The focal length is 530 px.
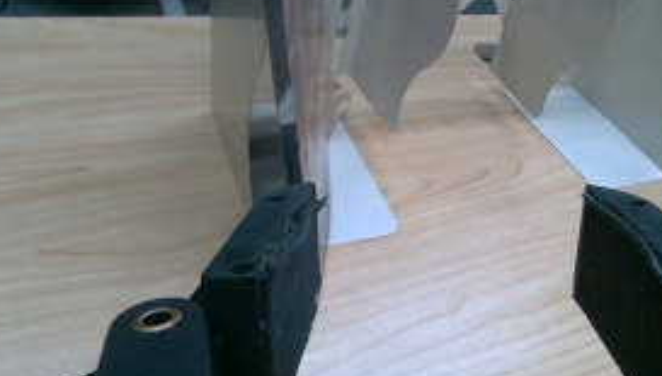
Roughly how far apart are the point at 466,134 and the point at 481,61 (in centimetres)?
13.2

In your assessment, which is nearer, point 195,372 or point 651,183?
point 195,372

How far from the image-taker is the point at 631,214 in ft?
0.268

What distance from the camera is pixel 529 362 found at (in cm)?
25.8

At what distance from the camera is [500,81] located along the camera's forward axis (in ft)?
1.426

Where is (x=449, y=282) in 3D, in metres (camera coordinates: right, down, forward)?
(0.067, 0.053, 0.290)

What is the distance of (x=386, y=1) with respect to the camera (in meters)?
0.337

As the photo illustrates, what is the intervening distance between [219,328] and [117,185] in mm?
259

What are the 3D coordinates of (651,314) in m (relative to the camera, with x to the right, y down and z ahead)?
(0.046, 0.018, 0.070)

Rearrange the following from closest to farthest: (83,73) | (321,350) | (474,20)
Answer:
(321,350), (83,73), (474,20)

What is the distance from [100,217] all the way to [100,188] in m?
0.022

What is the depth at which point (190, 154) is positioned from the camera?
33.8 centimetres

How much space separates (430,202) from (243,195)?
4.62 inches

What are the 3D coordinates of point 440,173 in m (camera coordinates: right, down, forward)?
(0.076, -0.010, 0.360)

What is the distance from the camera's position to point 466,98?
44.2 cm

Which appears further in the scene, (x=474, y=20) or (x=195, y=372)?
(x=474, y=20)

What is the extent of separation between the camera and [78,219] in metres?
0.288

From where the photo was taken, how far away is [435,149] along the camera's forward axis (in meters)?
0.380

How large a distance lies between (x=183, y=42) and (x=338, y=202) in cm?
20.4

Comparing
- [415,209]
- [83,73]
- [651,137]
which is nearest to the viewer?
[415,209]

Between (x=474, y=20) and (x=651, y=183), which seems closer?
(x=651, y=183)

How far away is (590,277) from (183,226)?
239 mm

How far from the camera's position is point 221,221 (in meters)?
0.300
